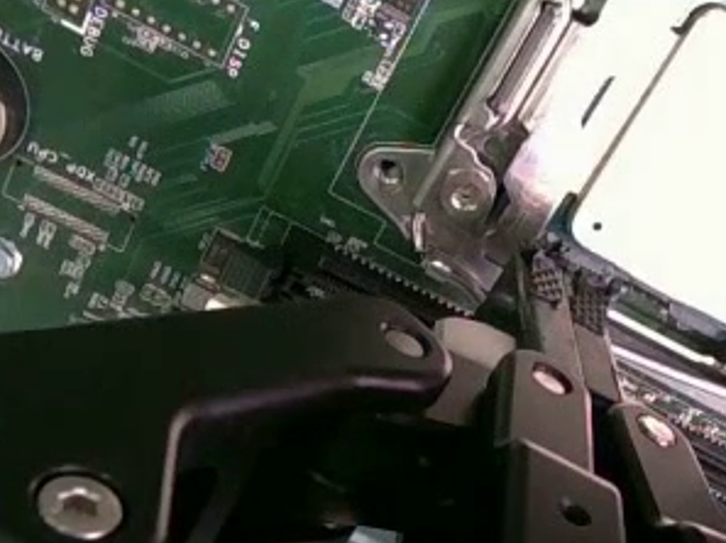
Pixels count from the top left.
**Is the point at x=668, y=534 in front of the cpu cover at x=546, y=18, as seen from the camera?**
Yes

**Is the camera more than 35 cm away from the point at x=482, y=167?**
No

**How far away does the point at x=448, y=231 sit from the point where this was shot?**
Approx. 16.2 cm

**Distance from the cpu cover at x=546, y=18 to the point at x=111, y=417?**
Approx. 9.2 cm

